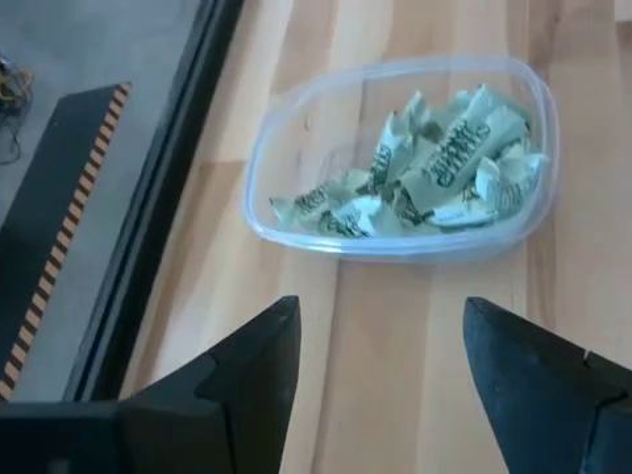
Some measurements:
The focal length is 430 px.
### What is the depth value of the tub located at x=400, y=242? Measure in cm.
17.6 cm.

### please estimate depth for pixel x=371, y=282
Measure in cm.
22.4 cm.

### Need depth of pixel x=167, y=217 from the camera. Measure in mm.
304 mm.

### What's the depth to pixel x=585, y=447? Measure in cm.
5.8 cm.

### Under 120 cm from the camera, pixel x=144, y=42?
No.

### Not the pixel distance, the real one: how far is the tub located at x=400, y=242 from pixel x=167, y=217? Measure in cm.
18.9 cm.

